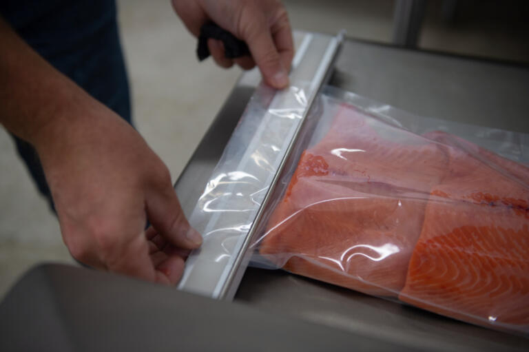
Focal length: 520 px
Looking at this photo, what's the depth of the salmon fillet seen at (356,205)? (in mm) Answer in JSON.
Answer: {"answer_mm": 579}
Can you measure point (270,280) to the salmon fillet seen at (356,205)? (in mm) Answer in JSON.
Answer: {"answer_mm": 128}
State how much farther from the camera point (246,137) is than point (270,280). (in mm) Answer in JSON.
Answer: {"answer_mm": 88}
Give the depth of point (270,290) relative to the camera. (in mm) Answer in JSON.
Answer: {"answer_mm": 571}
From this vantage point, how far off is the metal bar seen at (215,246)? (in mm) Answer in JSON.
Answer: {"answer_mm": 556}
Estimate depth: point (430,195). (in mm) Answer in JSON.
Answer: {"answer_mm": 579}
